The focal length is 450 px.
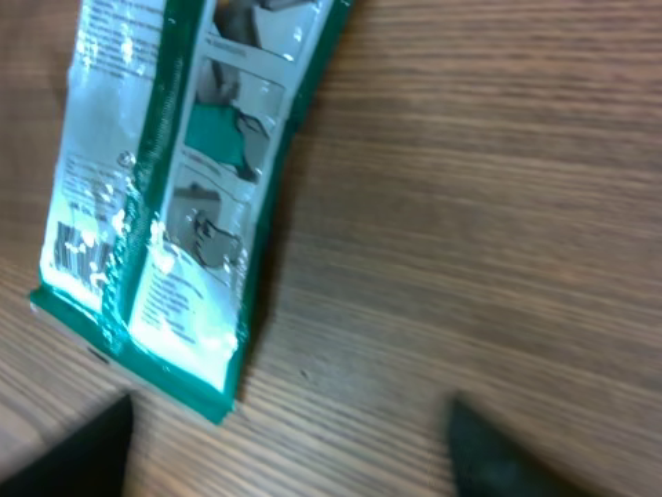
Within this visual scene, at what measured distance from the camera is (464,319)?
0.166 meters

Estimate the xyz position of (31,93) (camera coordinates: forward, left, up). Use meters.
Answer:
(0.248, 0.178, 0.092)

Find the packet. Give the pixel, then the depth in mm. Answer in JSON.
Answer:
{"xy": [178, 195], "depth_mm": 199}

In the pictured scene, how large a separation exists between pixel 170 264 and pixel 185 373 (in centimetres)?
5.6

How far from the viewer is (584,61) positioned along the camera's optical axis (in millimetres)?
138

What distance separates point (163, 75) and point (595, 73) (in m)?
0.161

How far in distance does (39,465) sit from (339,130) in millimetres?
144

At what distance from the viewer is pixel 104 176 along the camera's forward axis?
20.9 cm

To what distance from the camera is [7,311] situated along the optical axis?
11.94 inches

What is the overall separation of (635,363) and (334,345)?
0.103 meters

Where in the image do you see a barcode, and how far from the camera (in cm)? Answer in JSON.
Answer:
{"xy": [76, 249], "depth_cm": 22.2}

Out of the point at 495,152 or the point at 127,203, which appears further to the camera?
the point at 127,203

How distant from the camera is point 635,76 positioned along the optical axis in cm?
13.4

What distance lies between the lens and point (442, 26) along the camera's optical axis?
0.152 meters

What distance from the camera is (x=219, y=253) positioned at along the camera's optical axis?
0.628 ft

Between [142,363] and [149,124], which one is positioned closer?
[149,124]

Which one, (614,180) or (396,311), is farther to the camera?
(396,311)

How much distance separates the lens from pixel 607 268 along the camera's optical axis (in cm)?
14.5

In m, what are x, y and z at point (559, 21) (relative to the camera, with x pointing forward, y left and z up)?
(0.138, -0.068, 0.068)
